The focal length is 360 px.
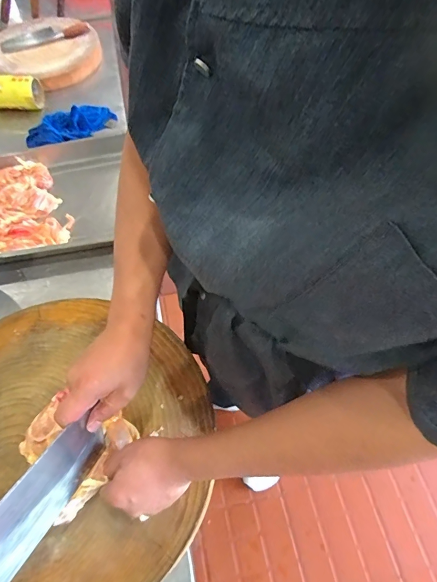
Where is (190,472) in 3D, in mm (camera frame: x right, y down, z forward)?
(-30, 195, 382)

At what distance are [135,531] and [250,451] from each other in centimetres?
21.5

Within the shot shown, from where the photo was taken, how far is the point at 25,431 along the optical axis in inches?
20.26

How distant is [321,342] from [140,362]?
213 millimetres

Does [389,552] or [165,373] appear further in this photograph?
[389,552]

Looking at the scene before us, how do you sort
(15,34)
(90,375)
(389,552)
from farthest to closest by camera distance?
(15,34), (389,552), (90,375)

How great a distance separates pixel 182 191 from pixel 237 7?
0.397ft

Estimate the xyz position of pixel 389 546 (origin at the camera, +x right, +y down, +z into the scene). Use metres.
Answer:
(0.549, 0.824, 1.151)

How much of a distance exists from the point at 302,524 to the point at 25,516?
1099 millimetres

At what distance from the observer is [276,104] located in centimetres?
19.7

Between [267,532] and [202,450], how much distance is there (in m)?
1.012

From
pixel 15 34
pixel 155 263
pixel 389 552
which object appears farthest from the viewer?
pixel 15 34

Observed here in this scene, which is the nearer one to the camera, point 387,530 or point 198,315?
point 198,315

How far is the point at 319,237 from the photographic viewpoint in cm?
20.4

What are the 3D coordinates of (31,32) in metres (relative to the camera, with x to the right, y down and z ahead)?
(-0.640, -0.883, 1.272)

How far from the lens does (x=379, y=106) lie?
168 mm

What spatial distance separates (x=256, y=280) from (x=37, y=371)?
464 millimetres

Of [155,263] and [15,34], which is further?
[15,34]

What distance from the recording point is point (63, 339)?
593mm

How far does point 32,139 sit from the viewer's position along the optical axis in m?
1.002

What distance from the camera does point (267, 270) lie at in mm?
233

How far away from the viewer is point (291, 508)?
1.193 m

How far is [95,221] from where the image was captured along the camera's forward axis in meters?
0.853
